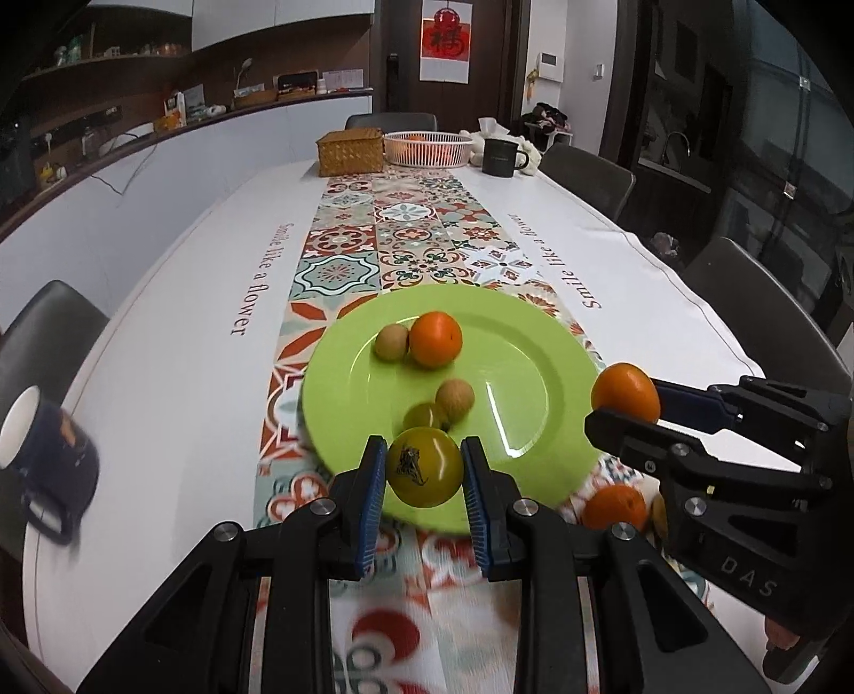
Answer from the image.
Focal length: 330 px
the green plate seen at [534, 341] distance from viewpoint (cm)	26.7
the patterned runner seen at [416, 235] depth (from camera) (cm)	43.2
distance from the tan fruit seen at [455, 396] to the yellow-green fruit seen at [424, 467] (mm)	105
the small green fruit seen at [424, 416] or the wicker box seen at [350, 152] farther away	wicker box
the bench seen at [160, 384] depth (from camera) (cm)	23.4
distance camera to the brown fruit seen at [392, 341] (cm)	23.9
